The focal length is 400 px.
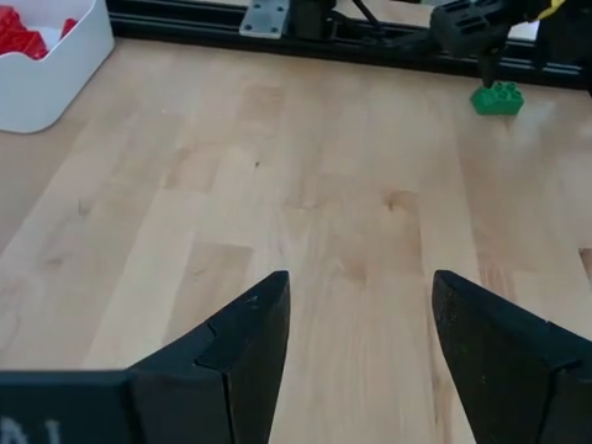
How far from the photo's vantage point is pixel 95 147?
0.388 meters

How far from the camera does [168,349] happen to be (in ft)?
0.219

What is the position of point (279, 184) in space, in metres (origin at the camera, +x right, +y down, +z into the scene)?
(-0.014, -0.034, 0.366)

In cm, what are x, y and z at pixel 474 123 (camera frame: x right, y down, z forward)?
(19.6, -10.8, 42.6)

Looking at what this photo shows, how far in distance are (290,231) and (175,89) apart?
0.224 metres

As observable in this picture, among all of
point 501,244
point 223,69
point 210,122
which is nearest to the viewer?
point 501,244

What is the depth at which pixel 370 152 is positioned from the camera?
0.394 m

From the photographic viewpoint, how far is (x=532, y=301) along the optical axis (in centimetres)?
29.9

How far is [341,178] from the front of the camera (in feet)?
1.223

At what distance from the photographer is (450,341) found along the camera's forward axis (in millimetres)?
91

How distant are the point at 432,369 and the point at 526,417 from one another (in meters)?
0.224

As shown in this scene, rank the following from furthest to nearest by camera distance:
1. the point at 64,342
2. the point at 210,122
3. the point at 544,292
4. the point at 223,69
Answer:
the point at 223,69 > the point at 210,122 > the point at 544,292 > the point at 64,342

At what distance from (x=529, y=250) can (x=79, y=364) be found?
35.3cm

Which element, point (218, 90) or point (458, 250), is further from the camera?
point (218, 90)

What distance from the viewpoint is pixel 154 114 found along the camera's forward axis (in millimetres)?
419

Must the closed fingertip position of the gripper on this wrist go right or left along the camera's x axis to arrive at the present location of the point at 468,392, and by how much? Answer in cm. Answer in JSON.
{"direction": "right", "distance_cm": 1.9}

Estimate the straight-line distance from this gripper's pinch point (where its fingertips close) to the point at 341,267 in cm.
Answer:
20.9

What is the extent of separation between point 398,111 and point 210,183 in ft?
0.721

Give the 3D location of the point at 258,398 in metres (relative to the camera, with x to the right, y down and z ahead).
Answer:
(-0.007, 0.034, 0.077)

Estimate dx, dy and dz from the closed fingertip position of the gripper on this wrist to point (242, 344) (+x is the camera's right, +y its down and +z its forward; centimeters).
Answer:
(-2.7, 0.0, -4.1)

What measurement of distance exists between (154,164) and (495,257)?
0.312 meters

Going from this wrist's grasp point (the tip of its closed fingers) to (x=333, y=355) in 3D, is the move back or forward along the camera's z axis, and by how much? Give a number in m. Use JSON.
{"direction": "forward", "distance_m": 0.165}

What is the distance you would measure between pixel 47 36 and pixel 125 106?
158 millimetres

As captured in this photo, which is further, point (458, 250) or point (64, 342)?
point (458, 250)

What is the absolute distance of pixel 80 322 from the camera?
28.6 cm

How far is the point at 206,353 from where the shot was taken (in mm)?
64
